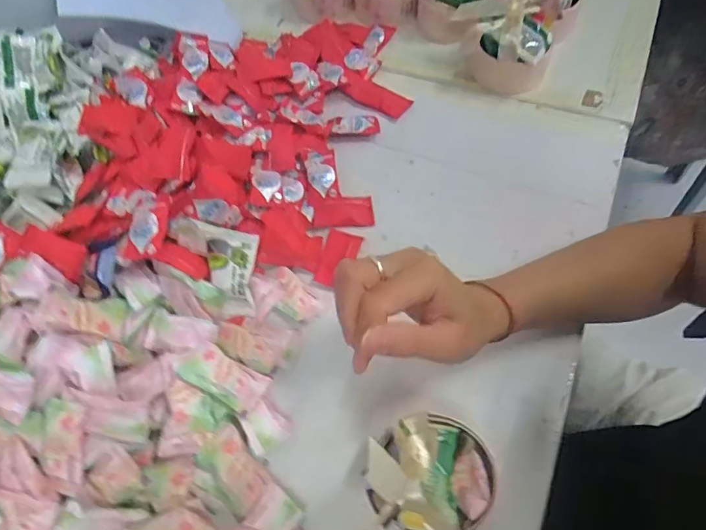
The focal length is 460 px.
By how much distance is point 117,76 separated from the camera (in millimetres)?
501

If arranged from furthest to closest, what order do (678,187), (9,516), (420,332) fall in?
1. (678,187)
2. (9,516)
3. (420,332)

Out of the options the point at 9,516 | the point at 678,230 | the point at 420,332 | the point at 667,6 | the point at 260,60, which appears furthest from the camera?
the point at 667,6

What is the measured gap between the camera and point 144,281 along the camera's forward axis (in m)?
0.403

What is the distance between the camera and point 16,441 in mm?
335

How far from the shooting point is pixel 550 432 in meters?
0.364

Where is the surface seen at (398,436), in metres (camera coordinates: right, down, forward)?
(0.031, 0.117, 0.321)

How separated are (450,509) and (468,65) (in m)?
0.454

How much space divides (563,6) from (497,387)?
424mm

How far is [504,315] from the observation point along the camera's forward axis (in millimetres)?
322

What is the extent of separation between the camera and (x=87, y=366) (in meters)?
0.345

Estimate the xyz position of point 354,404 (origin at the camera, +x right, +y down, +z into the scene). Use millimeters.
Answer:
(1, 114, 383)

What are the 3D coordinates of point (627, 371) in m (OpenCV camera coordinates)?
(0.315, 0.122, 0.546)

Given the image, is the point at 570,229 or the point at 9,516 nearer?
the point at 9,516

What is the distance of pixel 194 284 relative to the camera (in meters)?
0.392

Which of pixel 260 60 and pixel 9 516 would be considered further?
pixel 260 60

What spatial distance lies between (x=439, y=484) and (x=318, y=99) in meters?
0.404

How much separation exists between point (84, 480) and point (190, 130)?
0.315m

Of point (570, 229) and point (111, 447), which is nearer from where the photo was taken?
point (111, 447)

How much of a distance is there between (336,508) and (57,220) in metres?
0.362

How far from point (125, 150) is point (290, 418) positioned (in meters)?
0.297

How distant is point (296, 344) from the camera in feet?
1.302

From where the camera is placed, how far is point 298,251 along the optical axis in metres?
0.433
